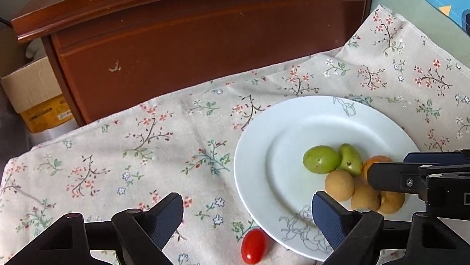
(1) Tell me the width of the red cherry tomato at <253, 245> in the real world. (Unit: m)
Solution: Probably around 0.020 m.
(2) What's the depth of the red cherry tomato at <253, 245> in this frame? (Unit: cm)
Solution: It's 20.7 cm away.
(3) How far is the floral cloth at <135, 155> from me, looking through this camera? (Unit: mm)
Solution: 284 mm or so.
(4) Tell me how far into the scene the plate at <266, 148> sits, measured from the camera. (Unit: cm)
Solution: It's 28.7 cm away.
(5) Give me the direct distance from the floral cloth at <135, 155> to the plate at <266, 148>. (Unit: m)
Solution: 0.142 m or so.
